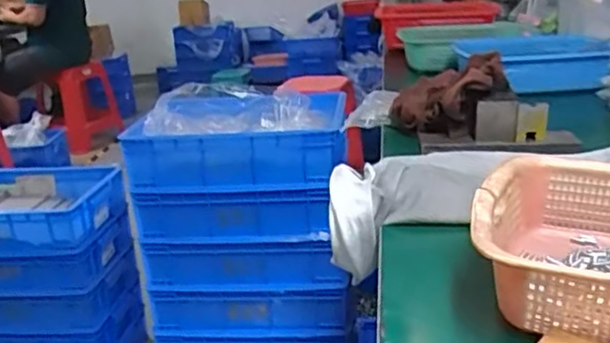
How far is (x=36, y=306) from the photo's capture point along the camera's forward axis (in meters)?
1.448

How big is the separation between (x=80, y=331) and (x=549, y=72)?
3.752 feet

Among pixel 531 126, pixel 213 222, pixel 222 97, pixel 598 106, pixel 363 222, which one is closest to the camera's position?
pixel 363 222

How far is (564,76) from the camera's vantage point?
110.1cm

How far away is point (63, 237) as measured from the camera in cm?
140.2

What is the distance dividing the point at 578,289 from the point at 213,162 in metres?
0.819

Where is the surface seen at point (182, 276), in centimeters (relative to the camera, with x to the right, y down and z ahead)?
(-23.4, 20.0, 122.9)

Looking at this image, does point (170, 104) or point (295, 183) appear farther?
point (170, 104)

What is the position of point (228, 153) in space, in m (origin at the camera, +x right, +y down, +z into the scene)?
(-0.135, -0.032, 1.145)

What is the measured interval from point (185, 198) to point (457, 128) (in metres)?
0.521

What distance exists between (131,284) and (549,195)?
1311mm

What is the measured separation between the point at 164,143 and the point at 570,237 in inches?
29.23

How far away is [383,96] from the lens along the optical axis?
1147mm

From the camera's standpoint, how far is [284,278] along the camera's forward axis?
1.219 meters

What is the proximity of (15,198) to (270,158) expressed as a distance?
844mm

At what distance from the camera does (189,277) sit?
1.230m

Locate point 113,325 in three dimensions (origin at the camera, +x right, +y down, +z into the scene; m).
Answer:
(-0.473, 0.381, 1.588)

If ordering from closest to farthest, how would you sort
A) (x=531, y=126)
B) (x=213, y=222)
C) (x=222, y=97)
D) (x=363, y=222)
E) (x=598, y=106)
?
1. (x=363, y=222)
2. (x=531, y=126)
3. (x=598, y=106)
4. (x=213, y=222)
5. (x=222, y=97)

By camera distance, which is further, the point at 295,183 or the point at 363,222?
the point at 295,183

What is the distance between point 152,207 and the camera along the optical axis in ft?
3.890

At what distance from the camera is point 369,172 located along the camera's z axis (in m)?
0.707

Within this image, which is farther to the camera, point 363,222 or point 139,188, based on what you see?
point 139,188

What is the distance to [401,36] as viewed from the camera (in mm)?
1439
